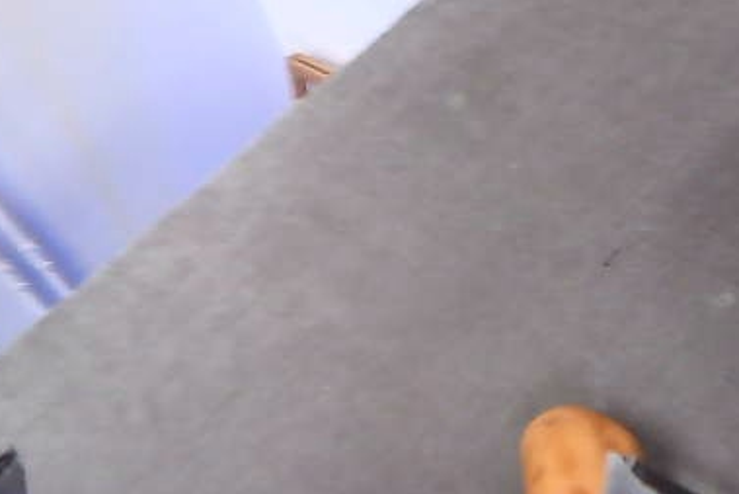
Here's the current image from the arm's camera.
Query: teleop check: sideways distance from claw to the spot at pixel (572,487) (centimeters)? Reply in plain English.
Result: 12.1 centimeters right to line up with the spot at pixel (572,487).
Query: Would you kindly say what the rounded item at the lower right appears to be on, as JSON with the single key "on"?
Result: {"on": "grey surface"}
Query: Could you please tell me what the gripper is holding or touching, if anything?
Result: The gripper tip at the lower right appears to be right up against a rounded orange object, though it isn't clear whether it is being held.
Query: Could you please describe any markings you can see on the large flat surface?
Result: It is mostly plain, with a small dark mark and a couple of faint pale spots.
